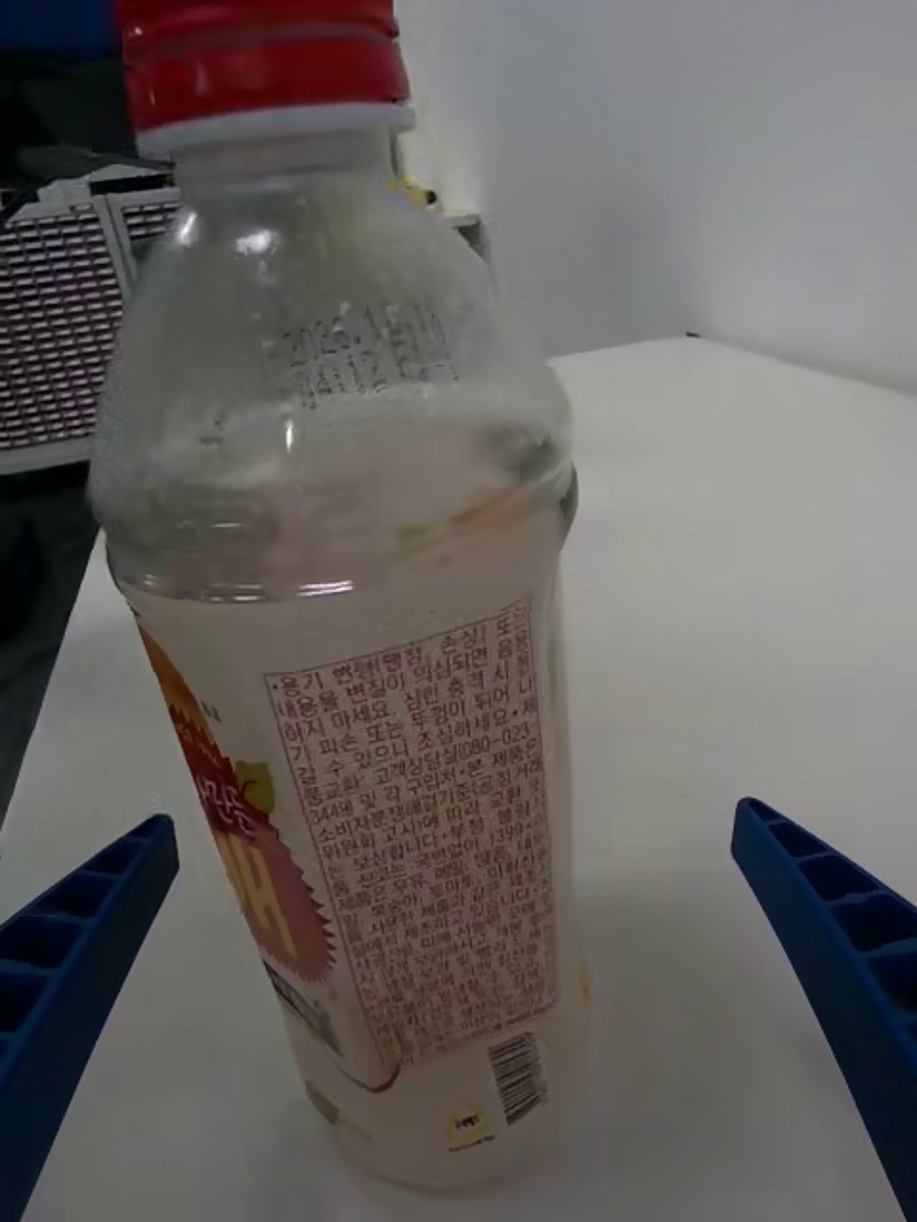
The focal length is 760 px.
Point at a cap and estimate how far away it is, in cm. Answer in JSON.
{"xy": [172, 62], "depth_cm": 7.4}
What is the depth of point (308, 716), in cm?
9.4
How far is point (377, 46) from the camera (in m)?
0.078
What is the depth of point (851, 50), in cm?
55.7
